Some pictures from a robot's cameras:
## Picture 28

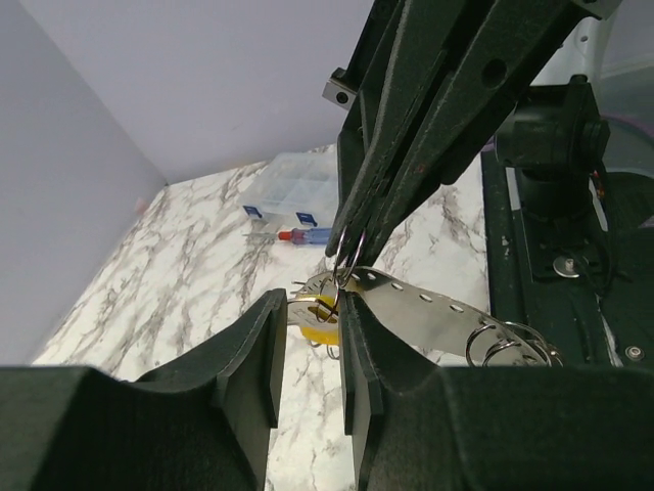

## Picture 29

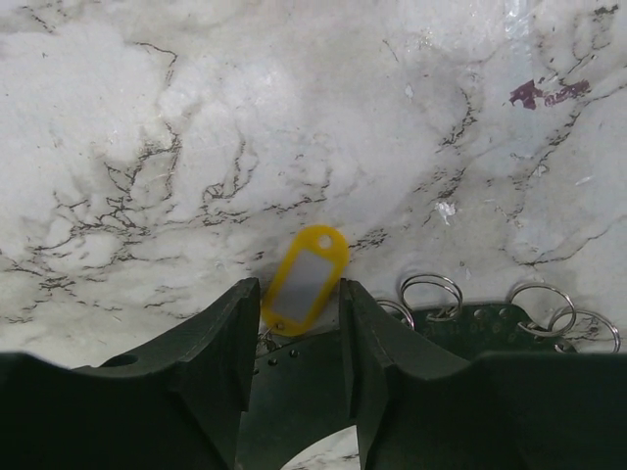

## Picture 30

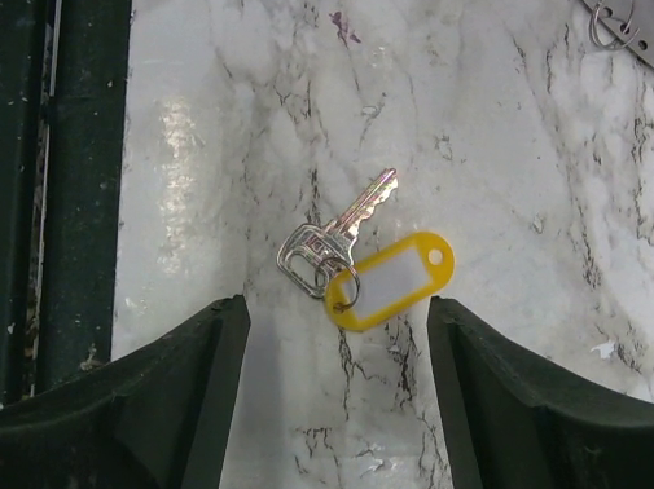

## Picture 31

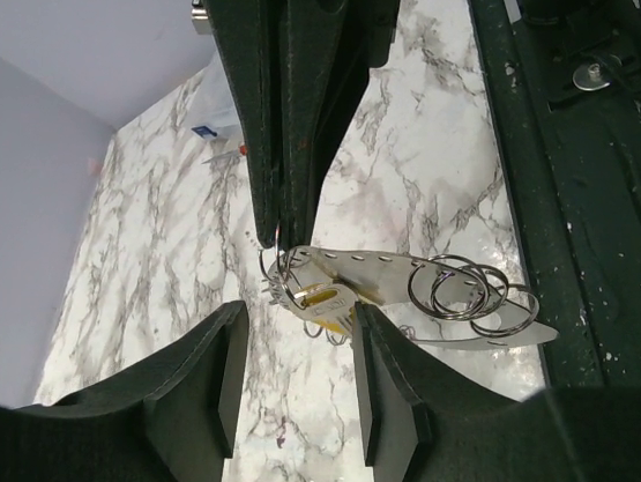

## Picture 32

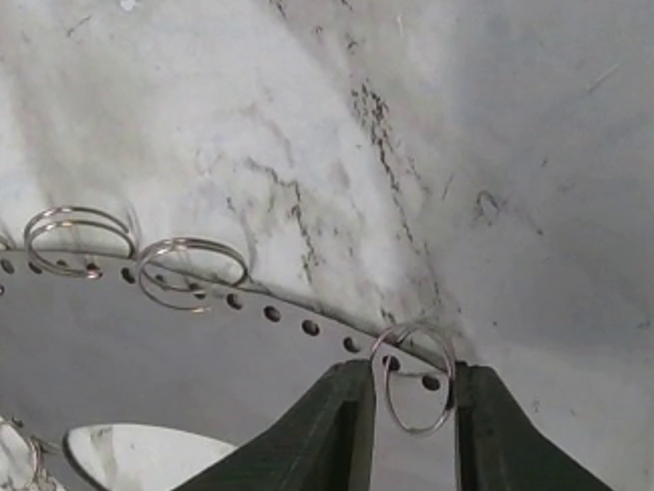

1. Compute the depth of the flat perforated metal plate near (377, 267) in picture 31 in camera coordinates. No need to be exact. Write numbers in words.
Fifteen centimetres.
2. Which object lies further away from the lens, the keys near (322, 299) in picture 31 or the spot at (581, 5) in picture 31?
The spot at (581, 5) in picture 31.
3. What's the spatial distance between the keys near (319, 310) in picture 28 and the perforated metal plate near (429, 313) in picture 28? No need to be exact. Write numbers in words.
Four centimetres.
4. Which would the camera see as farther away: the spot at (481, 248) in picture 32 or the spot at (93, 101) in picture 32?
The spot at (93, 101) in picture 32.
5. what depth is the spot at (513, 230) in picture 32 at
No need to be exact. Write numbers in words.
Fourteen centimetres.
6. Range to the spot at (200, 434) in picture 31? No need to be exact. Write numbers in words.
Ten centimetres.
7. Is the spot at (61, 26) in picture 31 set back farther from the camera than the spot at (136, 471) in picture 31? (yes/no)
Yes.
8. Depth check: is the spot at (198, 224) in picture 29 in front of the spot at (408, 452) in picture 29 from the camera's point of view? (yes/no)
No.
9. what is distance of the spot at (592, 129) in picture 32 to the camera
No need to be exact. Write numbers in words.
Thirteen centimetres.
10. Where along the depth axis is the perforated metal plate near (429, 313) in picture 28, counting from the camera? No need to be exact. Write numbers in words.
Sixteen centimetres.
